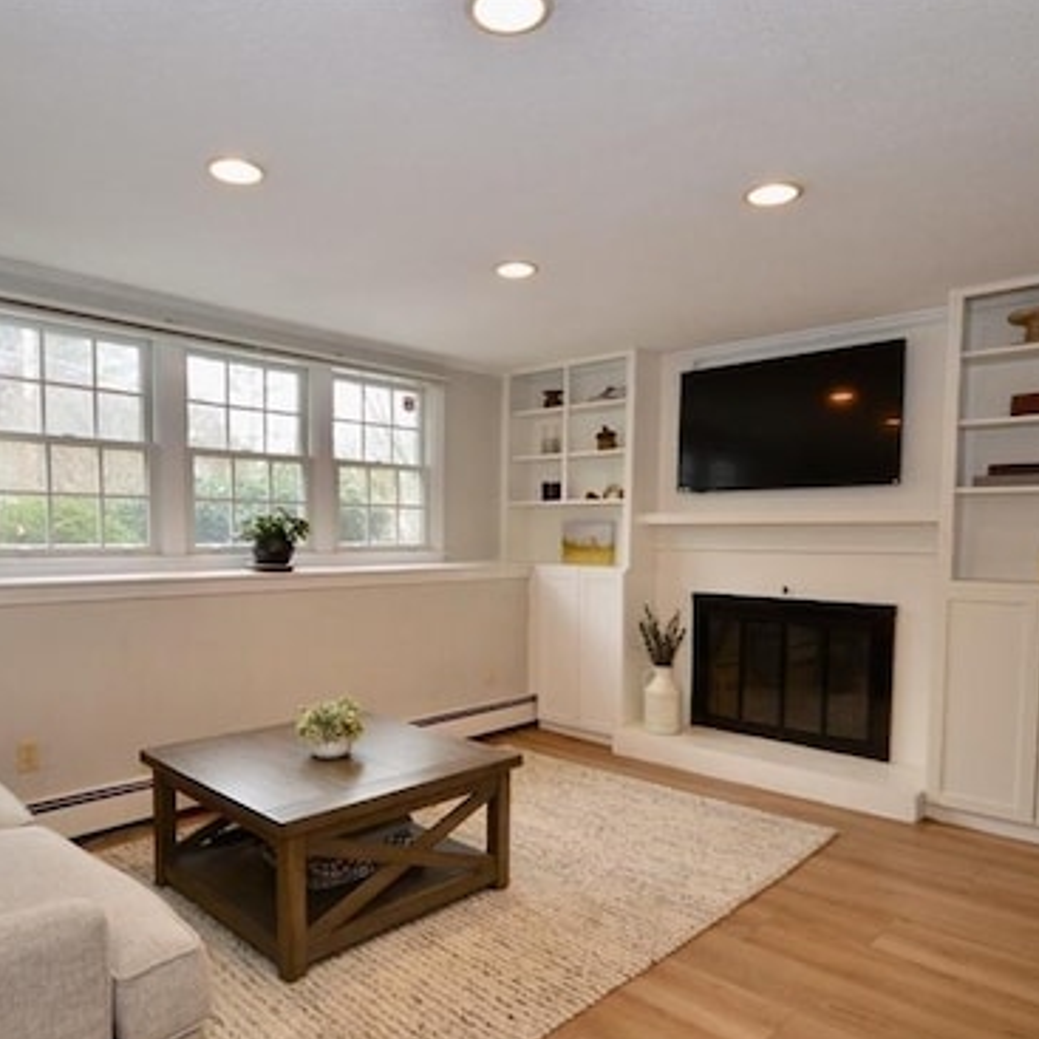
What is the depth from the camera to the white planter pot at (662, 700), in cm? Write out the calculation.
Edges: (663, 666), (663, 735)
Real span across the view ≈ 38.0 cm
Apparent span = 735 − 666 = 69 px
Focal length ≈ 800 px
Depth = focal length × real span / apparent span = 800 × 38.0 / 69 = 440.6 cm
